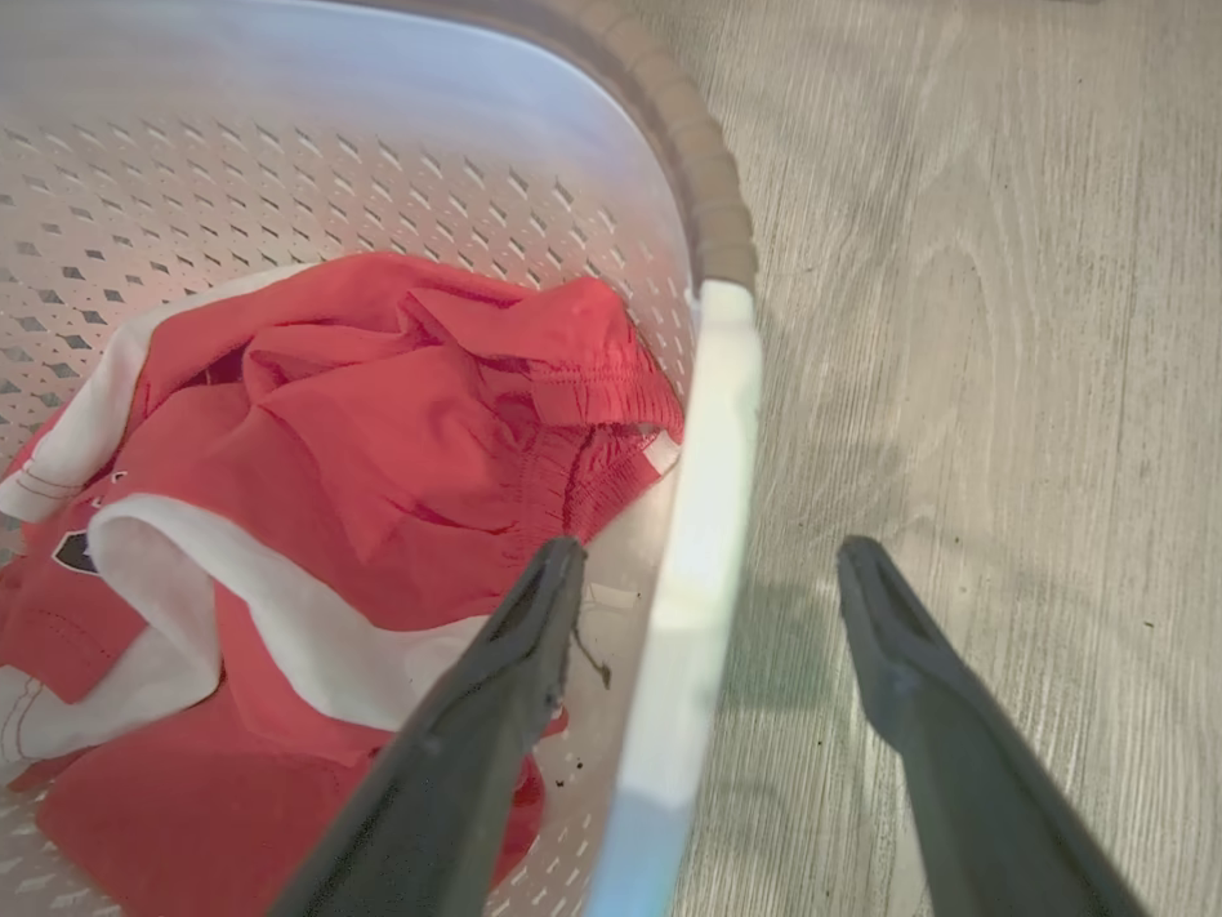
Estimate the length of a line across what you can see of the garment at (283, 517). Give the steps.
Actual size ≈ 19.7 cm
Edges: (49, 773), (499, 283)
Apparent size = √((499 - 49)² + (773 - 283)²) = 665 px
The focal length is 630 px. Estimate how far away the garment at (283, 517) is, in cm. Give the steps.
Distance from the camera = focal length · actual size / apparent size = 630 · 19.7 / 665 = 18.7 cm
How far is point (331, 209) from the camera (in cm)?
17.2
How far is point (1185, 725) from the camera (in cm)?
21.5
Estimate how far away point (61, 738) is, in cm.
17.5
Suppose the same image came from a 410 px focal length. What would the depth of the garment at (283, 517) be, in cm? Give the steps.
Distance from the camera = focal length · actual size / apparent size = 410 · 19.7 / 665 = 12.1 cm
